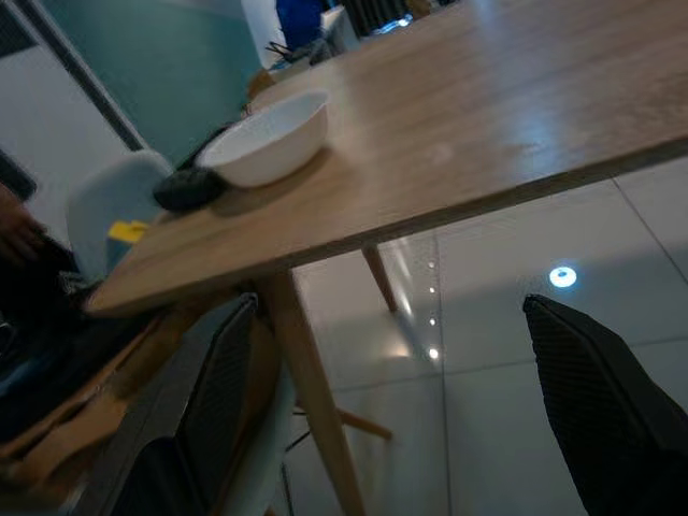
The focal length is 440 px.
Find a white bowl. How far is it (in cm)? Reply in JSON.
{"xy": [261, 149], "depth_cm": 41.3}
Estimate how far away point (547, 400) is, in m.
0.10
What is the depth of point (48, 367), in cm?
42.5
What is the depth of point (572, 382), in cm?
8.6
